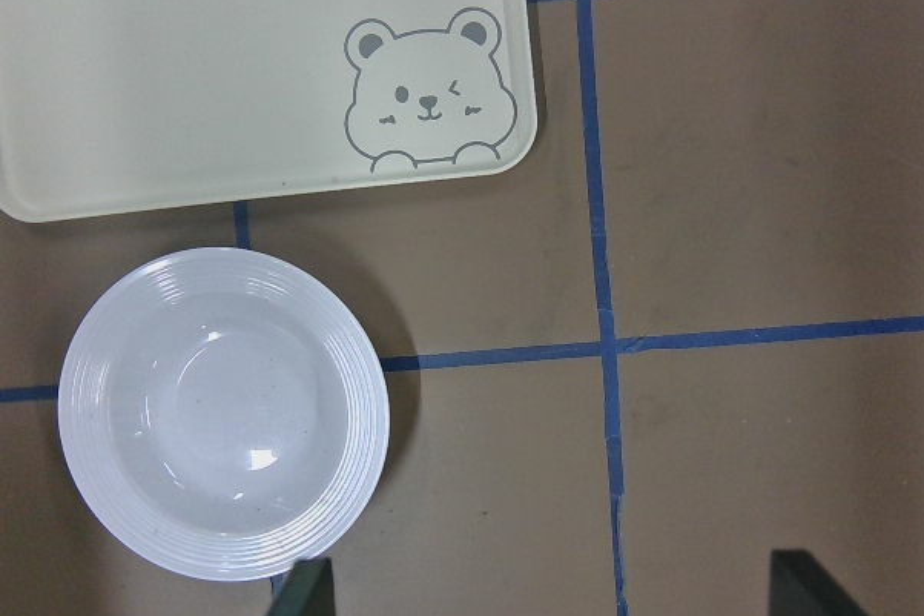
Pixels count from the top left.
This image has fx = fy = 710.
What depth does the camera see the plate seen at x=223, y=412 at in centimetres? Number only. 49.9
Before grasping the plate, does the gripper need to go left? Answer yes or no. yes
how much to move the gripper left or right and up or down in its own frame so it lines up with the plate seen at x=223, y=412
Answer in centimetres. left 20.2, down 5.0
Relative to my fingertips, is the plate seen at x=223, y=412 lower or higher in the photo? higher
